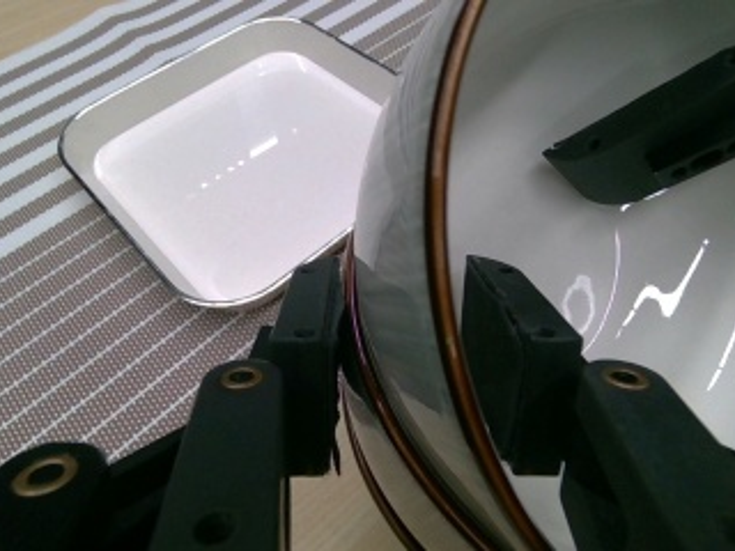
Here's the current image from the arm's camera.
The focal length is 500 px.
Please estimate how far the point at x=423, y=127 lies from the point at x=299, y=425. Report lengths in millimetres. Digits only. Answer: 47
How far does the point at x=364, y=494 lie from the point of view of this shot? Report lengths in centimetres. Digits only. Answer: 16.5
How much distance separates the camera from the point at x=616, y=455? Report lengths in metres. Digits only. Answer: 0.056
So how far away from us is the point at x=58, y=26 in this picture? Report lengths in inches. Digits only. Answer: 12.8
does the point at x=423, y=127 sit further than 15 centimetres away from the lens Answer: No
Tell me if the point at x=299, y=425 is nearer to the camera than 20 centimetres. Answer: Yes
